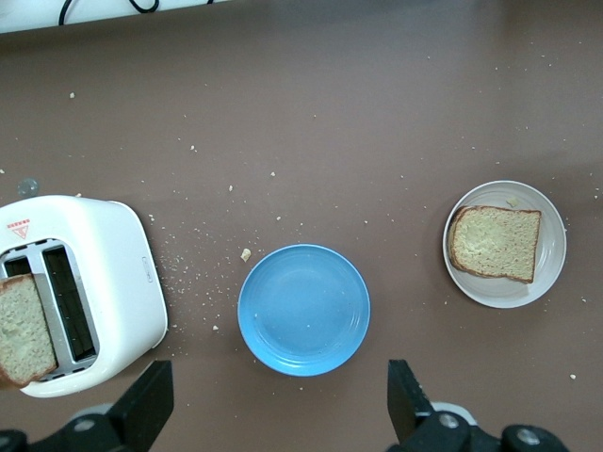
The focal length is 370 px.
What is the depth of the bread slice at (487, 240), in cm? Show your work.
Actual size: about 14.0 cm
Edge pixels: (448, 236), (536, 247)
Apparent size = sqrt((536 - 448)^2 + (247 - 236)^2) = 89 px
Distance = focal length * actual size / apparent size = 370 * 14.0 / 89 = 58.2 cm
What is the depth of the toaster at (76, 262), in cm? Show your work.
Actual size: about 21.0 cm
Edge pixels: (64, 196), (100, 382)
Apparent size = sqrt((100 - 64)^2 + (382 - 196)^2) = 189 px
Distance = focal length * actual size / apparent size = 370 * 21.0 / 189 = 41.1 cm
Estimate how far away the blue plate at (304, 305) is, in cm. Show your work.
Actual size: about 19.7 cm
Edge pixels: (304, 244), (304, 376)
Apparent size = 376 - 244 = 132 px
Distance = focal length * actual size / apparent size = 370 * 19.7 / 132 = 55.2 cm
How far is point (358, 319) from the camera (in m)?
0.557
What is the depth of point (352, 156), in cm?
57.5
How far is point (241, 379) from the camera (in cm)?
56.3
